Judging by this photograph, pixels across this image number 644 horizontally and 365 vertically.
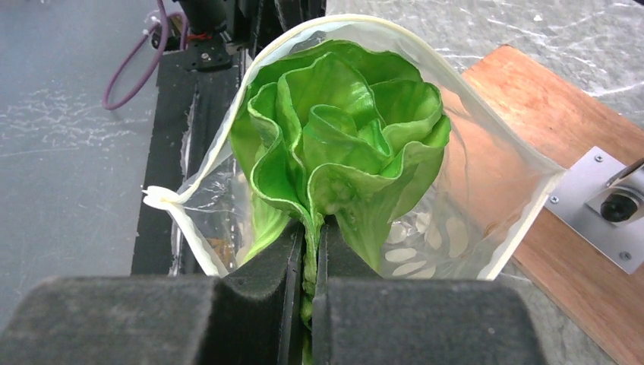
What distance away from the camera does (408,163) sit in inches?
4.72

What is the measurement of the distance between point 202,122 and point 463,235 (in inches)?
13.97

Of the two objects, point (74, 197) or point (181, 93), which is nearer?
point (74, 197)

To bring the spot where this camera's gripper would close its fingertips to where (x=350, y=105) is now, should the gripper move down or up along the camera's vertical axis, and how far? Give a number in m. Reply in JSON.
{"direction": "up", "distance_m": 0.050}

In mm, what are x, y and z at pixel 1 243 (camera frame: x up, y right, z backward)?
(-75, -392, -393)

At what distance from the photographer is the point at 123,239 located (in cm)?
37.7

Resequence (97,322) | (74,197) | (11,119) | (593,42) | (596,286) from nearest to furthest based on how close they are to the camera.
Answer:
(97,322), (596,286), (74,197), (593,42), (11,119)

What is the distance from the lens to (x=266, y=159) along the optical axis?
0.369ft

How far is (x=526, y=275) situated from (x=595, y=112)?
0.719 ft

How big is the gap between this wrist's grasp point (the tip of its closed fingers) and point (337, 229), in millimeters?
29

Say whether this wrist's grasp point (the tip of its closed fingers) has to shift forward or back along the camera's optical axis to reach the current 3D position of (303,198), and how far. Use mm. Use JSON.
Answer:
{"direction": "back", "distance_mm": 33}

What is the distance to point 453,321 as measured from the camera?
0.102ft

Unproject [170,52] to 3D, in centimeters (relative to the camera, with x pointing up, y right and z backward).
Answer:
(19.9, -24.5, -51.0)

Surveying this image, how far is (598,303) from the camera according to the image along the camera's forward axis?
11.55 inches

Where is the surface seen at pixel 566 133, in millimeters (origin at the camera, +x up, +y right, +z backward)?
(54, 272, -372)

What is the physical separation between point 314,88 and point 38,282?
419mm

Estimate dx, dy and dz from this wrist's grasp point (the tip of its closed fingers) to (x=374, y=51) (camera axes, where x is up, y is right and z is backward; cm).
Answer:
(7.9, 2.7, -0.3)

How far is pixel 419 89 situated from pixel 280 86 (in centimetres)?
6.0

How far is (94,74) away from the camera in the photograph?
0.51m

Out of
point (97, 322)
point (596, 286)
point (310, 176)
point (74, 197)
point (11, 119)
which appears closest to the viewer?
point (97, 322)

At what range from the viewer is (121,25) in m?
0.56

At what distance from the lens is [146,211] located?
0.39 m

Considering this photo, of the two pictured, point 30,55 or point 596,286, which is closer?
point 596,286

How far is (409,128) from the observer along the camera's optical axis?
125 mm

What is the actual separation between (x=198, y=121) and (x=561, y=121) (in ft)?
1.48

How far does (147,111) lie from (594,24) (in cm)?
64.0

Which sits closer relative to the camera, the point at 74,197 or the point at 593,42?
the point at 74,197
